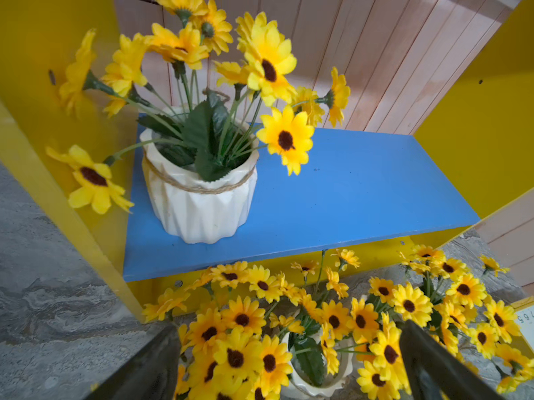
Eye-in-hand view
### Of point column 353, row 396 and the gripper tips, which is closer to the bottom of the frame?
Point column 353, row 396 is closer to the bottom edge than the gripper tips.

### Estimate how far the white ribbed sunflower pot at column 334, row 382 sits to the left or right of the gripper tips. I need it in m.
Best guess: 0.046 meters to the right.

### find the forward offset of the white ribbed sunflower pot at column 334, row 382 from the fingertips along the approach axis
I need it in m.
Approximately 0.067 meters.

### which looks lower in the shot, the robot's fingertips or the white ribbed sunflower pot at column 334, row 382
The white ribbed sunflower pot at column 334, row 382 is lower in the shot.

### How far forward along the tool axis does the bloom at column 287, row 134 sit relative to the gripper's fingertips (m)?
Roughly 0.080 meters ahead of the tips.

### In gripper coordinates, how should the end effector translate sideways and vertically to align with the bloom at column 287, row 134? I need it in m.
The gripper should go 0.002 meters to the left and 0.062 meters up.

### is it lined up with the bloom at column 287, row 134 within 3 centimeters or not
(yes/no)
No

